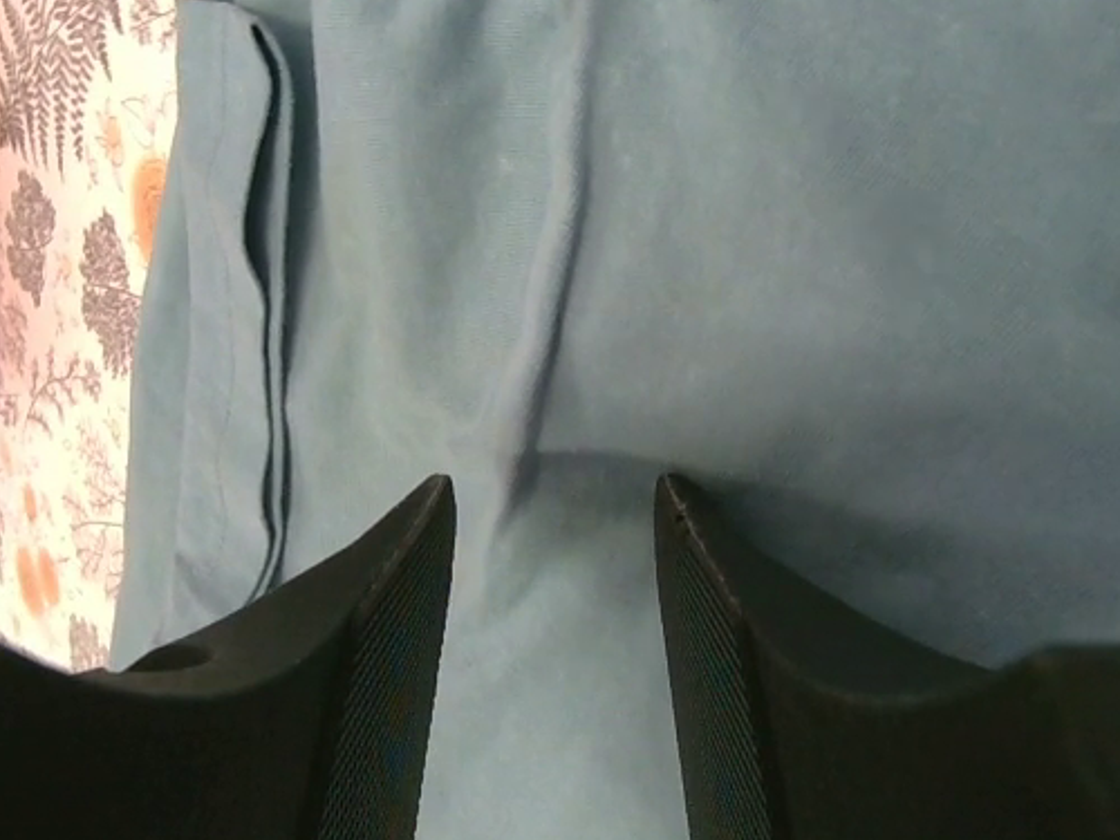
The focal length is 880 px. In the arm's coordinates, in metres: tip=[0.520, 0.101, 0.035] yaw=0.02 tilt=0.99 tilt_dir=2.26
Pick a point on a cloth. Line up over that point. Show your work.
Cloth: at (785, 169)
Spot straight below the gripper: (609, 476)
Gap right in the picture ≈ 0.033 m
Gap up in the picture ≈ 0.052 m
Picture right, in the arm's axes = (cos(yaw), sin(yaw)) = (cos(0.02), sin(0.02)) = (1.000, 0.020)
Picture up, in the arm's axes = (-sin(yaw), cos(yaw)) = (-0.020, 1.000)
Move = gap right × picture right + gap up × picture up = 0.033 × (1.000, 0.020) + 0.052 × (-0.020, 1.000) = (0.032, 0.053) m
Target = tip + move = (0.520, 0.101) + (0.032, 0.053) = (0.552, 0.154) m
Distance to move = √(0.032² + 0.053²) = 0.062 m
Lined up before moving (within 0.02 m)? 0.062 ≥ 0.02, so no
